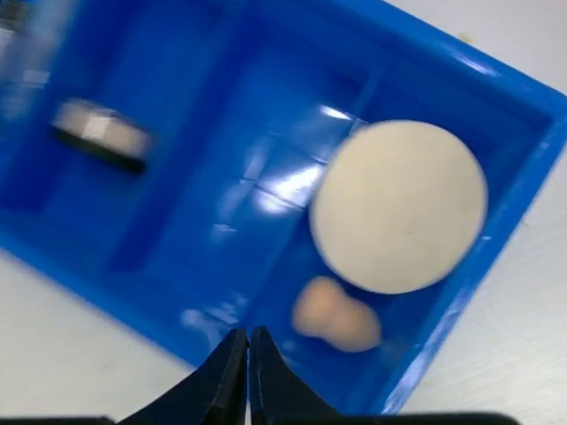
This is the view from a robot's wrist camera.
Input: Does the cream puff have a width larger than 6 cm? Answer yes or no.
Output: No.
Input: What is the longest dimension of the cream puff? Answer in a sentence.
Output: The maximum extent of the cream puff is roughly 5.4 cm.
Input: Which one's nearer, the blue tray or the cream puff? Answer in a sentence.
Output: Weighing the blue tray against the cream puff for camera distance, the nearer is the blue tray.
